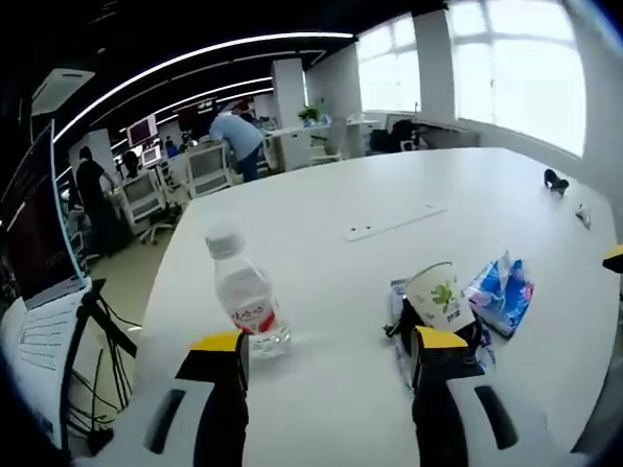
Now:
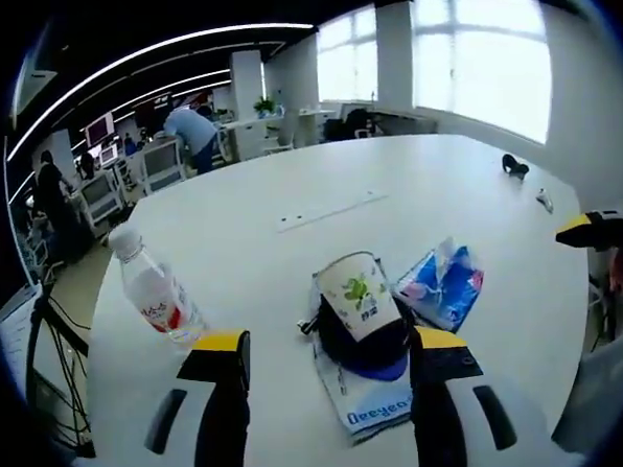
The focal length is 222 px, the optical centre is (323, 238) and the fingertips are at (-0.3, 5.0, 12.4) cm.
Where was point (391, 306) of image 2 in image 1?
[468, 310]
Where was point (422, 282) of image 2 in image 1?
[488, 291]
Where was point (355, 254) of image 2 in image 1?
[442, 264]
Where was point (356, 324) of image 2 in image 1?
[442, 325]
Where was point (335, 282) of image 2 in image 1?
[424, 288]
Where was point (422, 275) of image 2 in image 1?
[485, 285]
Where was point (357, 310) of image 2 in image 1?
[443, 313]
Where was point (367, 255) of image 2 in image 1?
[449, 265]
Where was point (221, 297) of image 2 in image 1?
[297, 300]
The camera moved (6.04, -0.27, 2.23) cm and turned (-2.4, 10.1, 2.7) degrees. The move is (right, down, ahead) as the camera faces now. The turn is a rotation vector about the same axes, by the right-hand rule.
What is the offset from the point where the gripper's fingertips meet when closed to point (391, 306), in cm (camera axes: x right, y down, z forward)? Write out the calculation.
Match in image 1: (468, 310)
Lens distortion: too large to triangulate
Depth ≈ 20.1 cm
Right of the camera ≈ 6.6 cm
Down from the camera ≈ 6.6 cm
Offset = (right, down, depth) − fingertips = (6.6, 6.6, 20.1) − (-0.3, 5.0, 12.4) = (6.9, 1.6, 7.7) cm
Between the fingers? no
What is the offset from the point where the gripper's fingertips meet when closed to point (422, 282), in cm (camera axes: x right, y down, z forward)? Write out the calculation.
Match in image 1: (488, 291)
Lens distortion: too large to triangulate
Depth ≈ 27.2 cm
Right of the camera ≈ 13.3 cm
Down from the camera ≈ 5.9 cm
Offset = (right, down, depth) − fingertips = (13.3, 5.9, 27.2) − (-0.3, 5.0, 12.4) = (13.6, 0.9, 14.8) cm
Between the fingers? no
